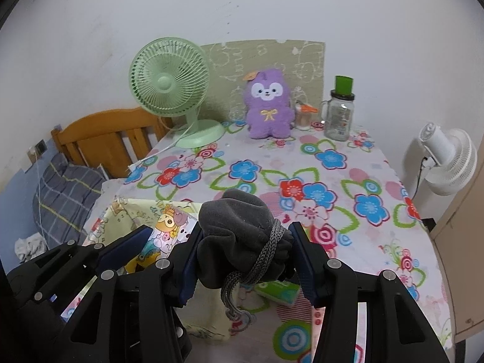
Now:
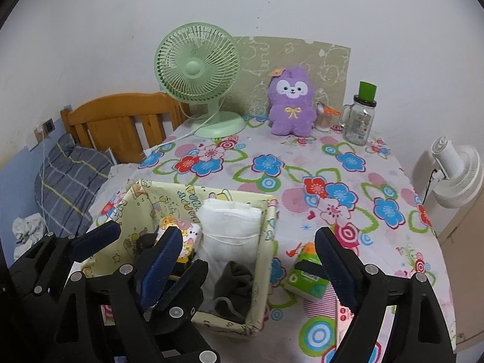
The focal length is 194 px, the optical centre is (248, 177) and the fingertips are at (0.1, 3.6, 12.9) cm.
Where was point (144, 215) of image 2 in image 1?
[125, 230]
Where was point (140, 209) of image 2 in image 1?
[121, 224]
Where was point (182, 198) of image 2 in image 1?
[155, 212]
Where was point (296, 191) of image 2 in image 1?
[271, 195]
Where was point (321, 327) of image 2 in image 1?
[295, 331]
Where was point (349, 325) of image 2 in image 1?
[321, 326]
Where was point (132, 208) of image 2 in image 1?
[113, 224]
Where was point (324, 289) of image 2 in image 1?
[295, 294]
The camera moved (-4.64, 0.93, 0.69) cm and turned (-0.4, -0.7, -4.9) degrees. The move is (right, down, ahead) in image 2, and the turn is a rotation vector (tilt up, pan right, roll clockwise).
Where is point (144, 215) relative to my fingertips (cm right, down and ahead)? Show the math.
In image 1: (125, 230)
Lens distortion: too large to triangulate
Depth by eye ~ 25.4 cm
Right of the camera ~ -15.4 cm
Down from the camera ~ 5.6 cm
From the fingertips = (right, down, depth) - fingertips = (-15.4, 5.6, 25.4) - (0.1, 3.6, 12.9) = (-15.5, 2.0, 12.5) cm
If I closed now, would that point be between the fingertips? no
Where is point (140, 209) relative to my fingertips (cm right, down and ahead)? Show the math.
In image 1: (121, 224)
Lens distortion: too large to triangulate
Depth by eye ~ 24.7 cm
Right of the camera ~ -15.6 cm
Down from the camera ~ 4.6 cm
From the fingertips = (right, down, depth) - fingertips = (-15.6, 4.6, 24.7) - (0.1, 3.6, 12.9) = (-15.7, 1.0, 11.8) cm
If I closed now, would that point be between the fingertips? no
